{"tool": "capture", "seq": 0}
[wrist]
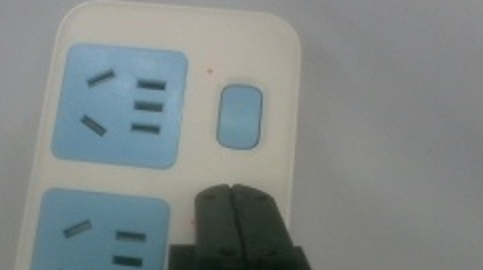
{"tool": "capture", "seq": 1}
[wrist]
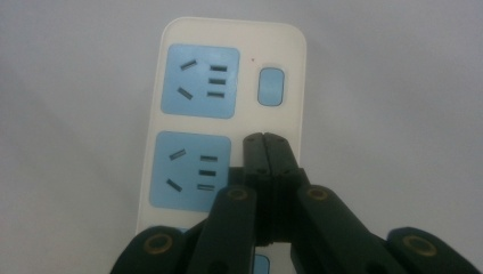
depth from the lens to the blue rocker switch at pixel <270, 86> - 4.5 inches
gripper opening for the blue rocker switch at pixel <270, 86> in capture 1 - 0.4 inches
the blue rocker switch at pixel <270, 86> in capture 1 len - 0.7 inches
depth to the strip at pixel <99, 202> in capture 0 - 4.5 inches
